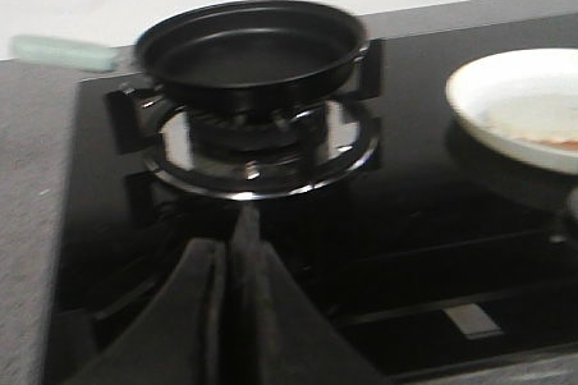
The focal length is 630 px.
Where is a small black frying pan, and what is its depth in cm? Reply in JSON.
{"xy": [258, 55], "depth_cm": 48.8}
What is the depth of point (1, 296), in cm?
36.0
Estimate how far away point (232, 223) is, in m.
0.396
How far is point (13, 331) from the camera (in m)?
0.334
